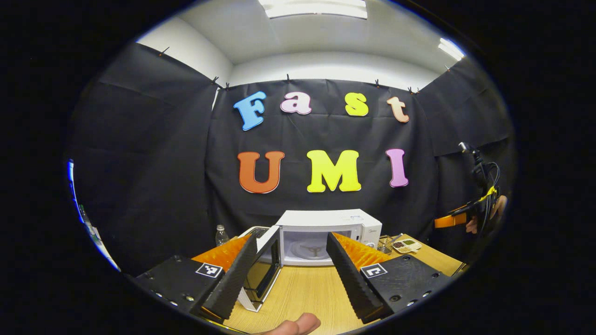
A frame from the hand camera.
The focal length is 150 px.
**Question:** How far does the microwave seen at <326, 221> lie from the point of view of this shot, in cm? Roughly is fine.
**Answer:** About 52 cm.

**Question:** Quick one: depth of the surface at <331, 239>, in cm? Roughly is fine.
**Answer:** About 13 cm.

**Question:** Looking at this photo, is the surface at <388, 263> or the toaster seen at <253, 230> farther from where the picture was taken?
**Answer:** The toaster seen at <253, 230>.

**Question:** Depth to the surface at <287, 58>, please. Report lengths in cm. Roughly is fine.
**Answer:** About 120 cm.

